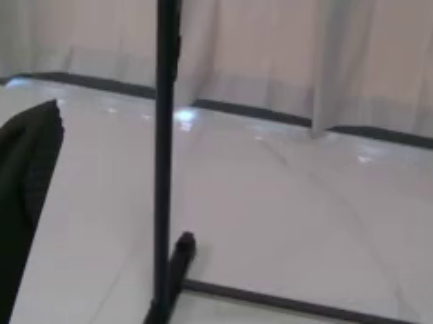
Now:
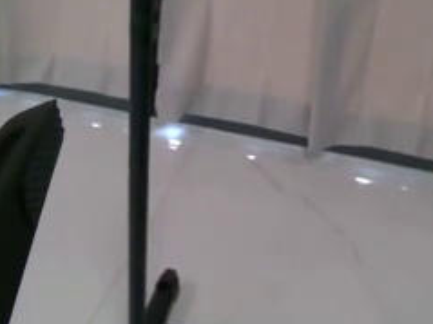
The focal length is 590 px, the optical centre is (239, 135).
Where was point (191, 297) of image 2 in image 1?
[207, 257]
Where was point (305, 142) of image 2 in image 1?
[309, 123]
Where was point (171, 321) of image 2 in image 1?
[190, 276]
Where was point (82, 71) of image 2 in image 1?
[99, 60]
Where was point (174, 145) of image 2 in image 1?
[187, 127]
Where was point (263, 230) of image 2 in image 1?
[272, 201]
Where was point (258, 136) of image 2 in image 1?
[265, 118]
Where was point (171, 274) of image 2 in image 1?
[188, 236]
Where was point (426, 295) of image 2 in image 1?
[423, 256]
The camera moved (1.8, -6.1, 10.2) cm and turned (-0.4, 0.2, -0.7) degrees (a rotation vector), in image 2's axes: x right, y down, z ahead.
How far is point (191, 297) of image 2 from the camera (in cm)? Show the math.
Same point in image 1: (207, 257)
Lens distortion: small
With the camera's turn undone = (207, 257) rotated by (0.4, -0.2, 0.7) degrees = (204, 252)
Shift in y = 252 - 297 = -45 px
Pixels from centre = 252 - 135 = 117 px
Depth = (focal length * move down - pixels from centre * move ahead) / shift = (590 * (-6.1) - 117 * 10.2) / (-45) = (-3599 - 1193.4) / (-45) = -4792.4 / (-45) = 106.5 cm
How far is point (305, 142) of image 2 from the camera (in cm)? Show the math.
Same point in image 1: (309, 123)
Lens distortion: small
With the camera's turn undone = (309, 123) rotated by (0.4, -0.2, 0.7) degrees = (307, 120)
Shift in y = 120 - 142 = -22 px
Pixels from centre = 120 - 135 = -15 px
Depth = (focal length * move down - pixels from centre * move ahead) / shift = (590 * (-6.1) - (-15) * 10.2) / (-22) = (-3599 - (-153)) / (-22) = -3446 / (-22) = 156.6 cm
